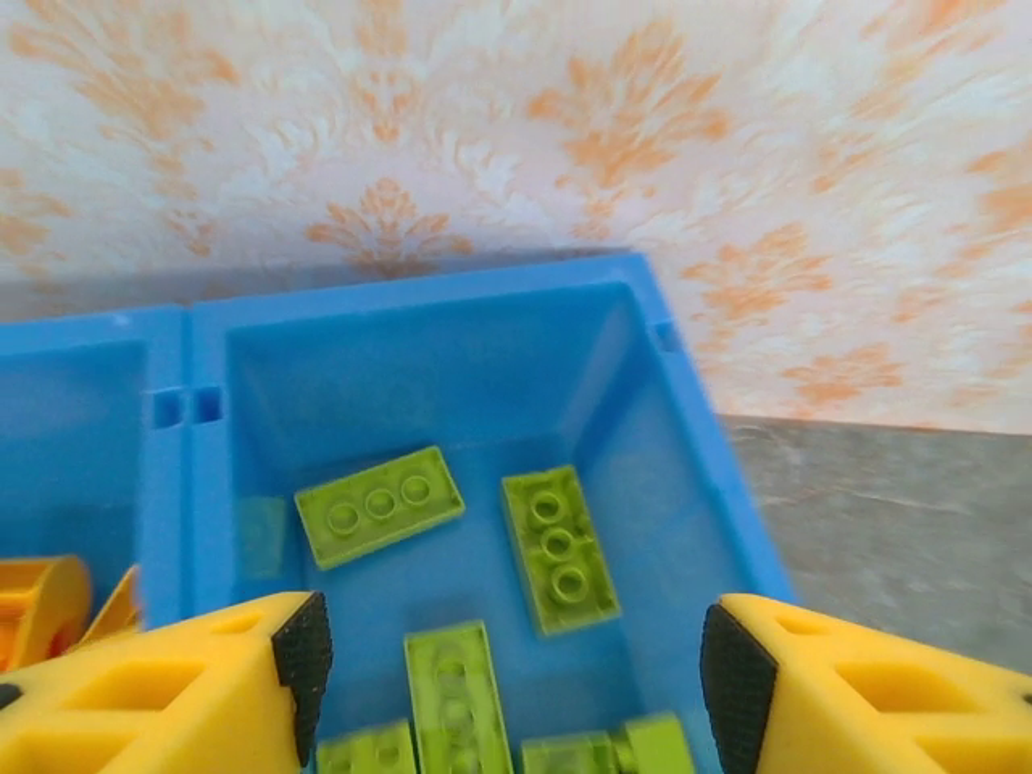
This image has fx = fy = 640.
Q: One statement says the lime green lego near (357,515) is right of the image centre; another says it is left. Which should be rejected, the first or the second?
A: the first
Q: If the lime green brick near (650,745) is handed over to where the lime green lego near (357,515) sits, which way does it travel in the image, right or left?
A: left
